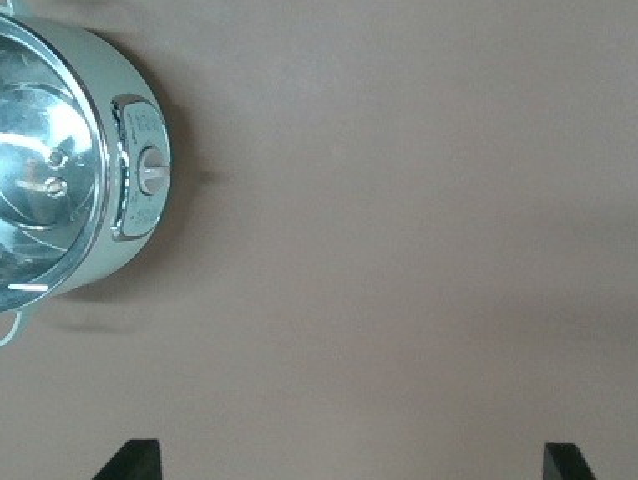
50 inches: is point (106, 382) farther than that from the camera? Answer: Nope
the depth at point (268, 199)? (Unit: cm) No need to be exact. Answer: Around 63 centimeters
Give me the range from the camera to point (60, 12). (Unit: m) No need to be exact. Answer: Around 0.64 meters
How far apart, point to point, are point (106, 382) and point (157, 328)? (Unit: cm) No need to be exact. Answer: Around 8 centimeters
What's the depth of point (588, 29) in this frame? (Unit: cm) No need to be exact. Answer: Around 55 centimeters
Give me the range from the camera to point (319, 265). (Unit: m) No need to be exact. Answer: Around 0.63 meters
